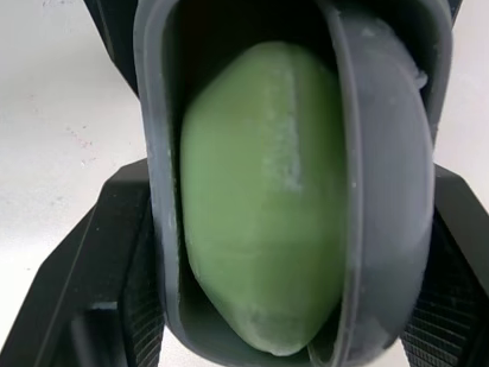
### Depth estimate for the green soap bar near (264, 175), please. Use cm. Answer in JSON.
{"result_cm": 5.5}

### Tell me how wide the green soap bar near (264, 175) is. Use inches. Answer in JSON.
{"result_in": 0.9}

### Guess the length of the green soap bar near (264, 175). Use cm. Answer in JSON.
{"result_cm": 4.2}

